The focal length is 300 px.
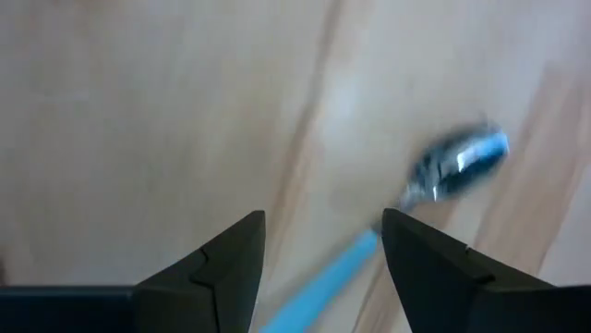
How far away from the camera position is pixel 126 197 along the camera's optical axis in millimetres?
125

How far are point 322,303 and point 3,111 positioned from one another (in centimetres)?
15.5

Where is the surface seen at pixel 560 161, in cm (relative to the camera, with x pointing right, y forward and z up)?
(12.9, 14.5, 0.4)

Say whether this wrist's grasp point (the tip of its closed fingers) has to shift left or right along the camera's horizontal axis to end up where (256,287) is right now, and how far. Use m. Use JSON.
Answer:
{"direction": "left", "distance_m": 0.023}

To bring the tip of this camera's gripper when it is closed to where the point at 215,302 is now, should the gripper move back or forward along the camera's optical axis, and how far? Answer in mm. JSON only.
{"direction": "back", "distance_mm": 50}

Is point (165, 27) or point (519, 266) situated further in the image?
point (519, 266)

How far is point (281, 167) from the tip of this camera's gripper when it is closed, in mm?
33

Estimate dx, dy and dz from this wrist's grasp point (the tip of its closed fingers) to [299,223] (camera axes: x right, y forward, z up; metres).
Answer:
(-0.009, 0.026, -0.005)

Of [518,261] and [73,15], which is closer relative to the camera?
[73,15]

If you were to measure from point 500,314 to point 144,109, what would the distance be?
0.129 m

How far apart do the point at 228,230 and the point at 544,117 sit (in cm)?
15.3

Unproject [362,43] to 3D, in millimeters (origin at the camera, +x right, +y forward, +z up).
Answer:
(27, 125, 53)

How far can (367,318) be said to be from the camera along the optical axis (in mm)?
147

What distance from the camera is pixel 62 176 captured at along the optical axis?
0.120 m

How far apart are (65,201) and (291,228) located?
9.5 centimetres

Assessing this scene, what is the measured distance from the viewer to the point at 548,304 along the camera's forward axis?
0.142 feet

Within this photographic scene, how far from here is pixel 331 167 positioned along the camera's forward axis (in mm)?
133

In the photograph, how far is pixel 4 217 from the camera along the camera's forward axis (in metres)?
0.121

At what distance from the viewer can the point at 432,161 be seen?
136mm

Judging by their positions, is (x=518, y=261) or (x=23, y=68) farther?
(x=518, y=261)

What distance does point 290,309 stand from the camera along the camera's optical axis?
142 millimetres

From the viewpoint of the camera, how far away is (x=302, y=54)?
0.404 feet

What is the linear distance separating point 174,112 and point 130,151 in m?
0.024

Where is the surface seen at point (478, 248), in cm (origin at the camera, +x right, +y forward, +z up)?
(9.0, 14.8, -3.9)

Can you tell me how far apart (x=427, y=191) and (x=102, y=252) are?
147mm
